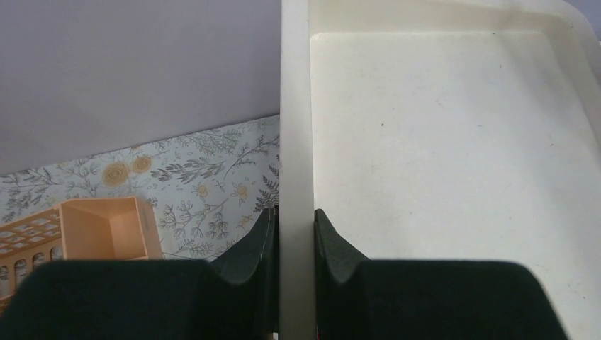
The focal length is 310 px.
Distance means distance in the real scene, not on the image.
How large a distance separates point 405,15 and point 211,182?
1.111 feet

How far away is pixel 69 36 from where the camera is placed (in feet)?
0.896

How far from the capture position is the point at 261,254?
8.7 centimetres

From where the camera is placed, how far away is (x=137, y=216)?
16.66 inches

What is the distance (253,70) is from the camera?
0.374m

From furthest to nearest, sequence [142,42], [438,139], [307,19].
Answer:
1. [142,42]
2. [438,139]
3. [307,19]

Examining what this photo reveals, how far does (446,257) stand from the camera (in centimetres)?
15.4

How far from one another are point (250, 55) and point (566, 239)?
0.324 metres

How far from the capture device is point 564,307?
5.83 inches

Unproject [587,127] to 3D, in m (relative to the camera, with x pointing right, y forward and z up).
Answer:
(0.168, 0.178, 0.027)

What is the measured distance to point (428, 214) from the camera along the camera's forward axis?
0.159m

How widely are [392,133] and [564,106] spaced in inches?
4.27

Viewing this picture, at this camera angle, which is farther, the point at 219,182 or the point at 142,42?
the point at 219,182

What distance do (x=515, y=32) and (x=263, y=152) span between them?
32.8 cm

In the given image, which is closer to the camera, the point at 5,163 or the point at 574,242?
the point at 574,242

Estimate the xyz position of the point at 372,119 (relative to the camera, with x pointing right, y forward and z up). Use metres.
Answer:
(0.040, 0.174, 0.031)

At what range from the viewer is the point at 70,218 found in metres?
0.348

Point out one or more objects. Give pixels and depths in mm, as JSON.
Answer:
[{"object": "white box", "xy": [440, 142], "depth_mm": 171}]
